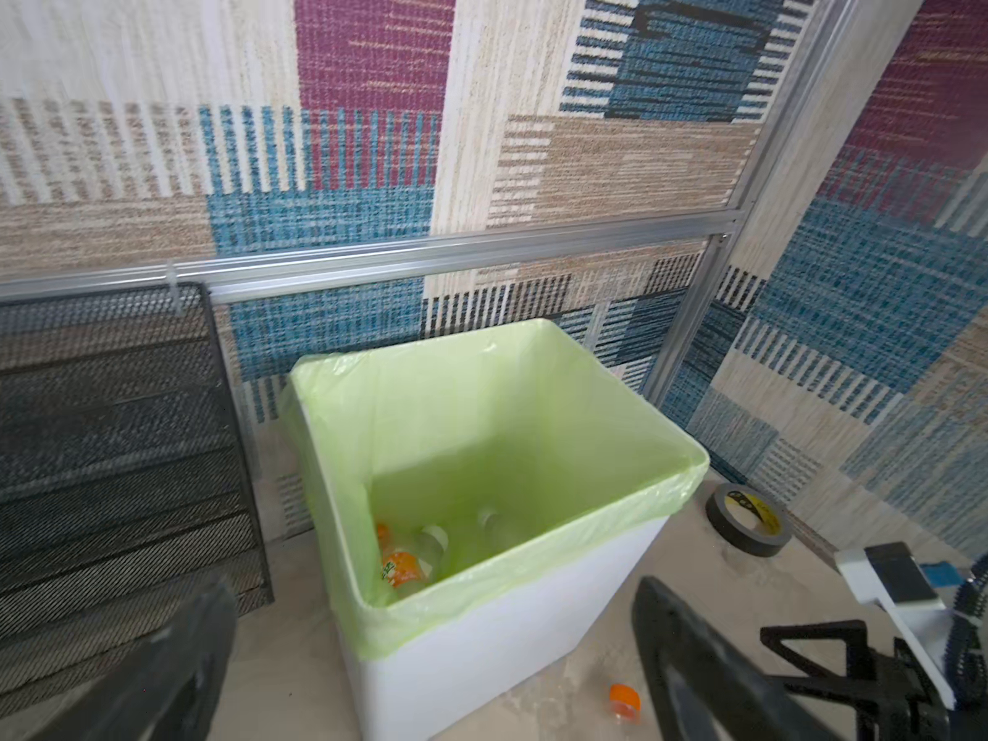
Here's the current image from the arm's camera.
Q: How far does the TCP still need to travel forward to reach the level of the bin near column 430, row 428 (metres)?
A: The bin near column 430, row 428 is 0.328 metres ahead.
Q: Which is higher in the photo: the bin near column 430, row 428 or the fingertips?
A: The bin near column 430, row 428 is higher in the photo.
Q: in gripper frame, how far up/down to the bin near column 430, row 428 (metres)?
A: Go 0.190 metres down.
